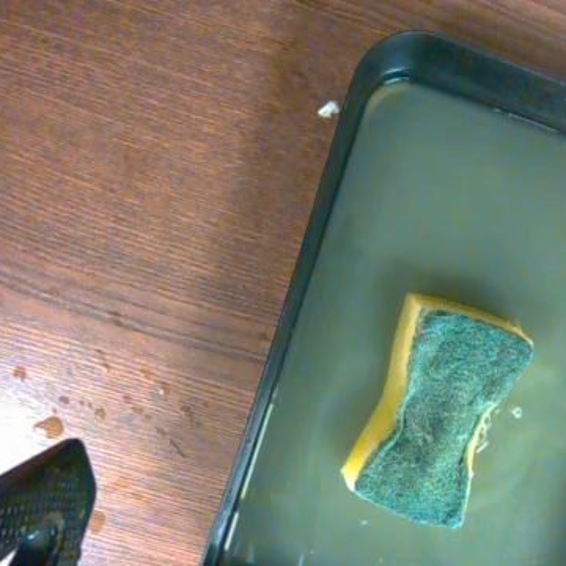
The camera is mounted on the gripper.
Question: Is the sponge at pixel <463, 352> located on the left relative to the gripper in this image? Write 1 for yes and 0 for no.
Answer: 0

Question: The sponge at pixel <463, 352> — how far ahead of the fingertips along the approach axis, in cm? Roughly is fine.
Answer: 11 centimetres

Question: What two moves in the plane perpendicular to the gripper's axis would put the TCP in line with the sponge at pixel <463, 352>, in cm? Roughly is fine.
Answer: right: 5 centimetres and down: 5 centimetres

